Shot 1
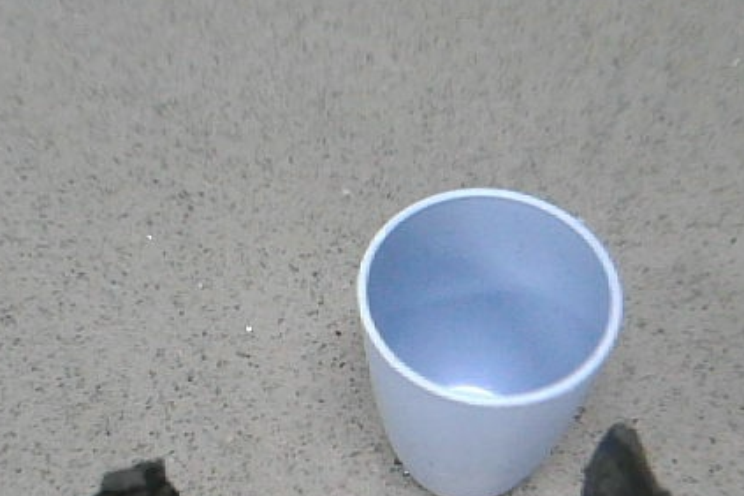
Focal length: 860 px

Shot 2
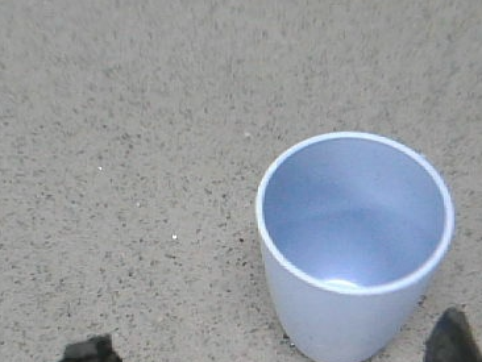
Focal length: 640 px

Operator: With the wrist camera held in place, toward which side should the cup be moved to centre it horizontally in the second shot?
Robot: left
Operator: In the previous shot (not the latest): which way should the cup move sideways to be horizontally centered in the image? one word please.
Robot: left
